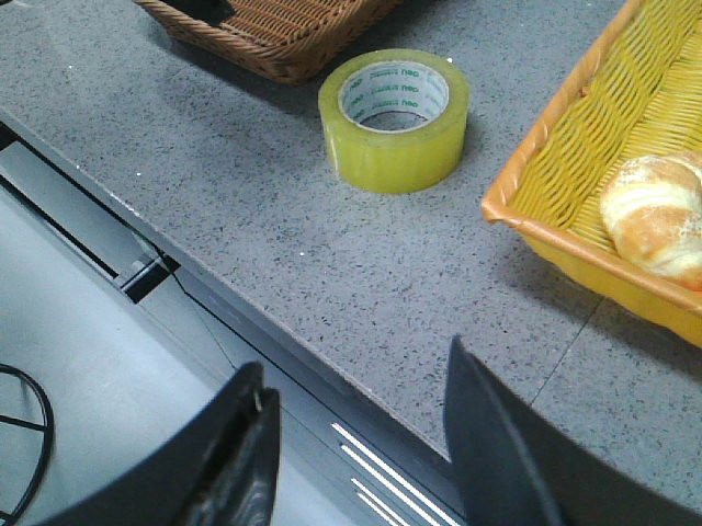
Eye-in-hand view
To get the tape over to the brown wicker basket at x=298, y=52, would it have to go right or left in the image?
left
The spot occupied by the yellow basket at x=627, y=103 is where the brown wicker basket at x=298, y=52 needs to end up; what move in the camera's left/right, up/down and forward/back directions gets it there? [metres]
0.247 to the right / 0.044 down / 0.012 back
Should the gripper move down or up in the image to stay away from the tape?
down
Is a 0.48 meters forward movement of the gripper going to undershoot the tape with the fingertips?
no
